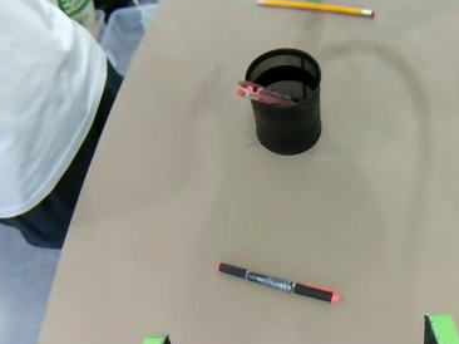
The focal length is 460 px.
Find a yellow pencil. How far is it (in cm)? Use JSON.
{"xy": [263, 0], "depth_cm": 65.8}
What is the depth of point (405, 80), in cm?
58.6
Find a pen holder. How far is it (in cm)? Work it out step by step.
Location: (289, 72)
Opposite edges: (283, 49), (283, 153)
Size in pixels = 153 - 49 = 104 px
Real size: about 12.4 cm
Distance from the camera = focal length * real size / size in pixels = 460 * 12.4 / 104 = 54.8 cm
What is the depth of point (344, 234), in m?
0.51
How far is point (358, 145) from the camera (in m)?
0.55
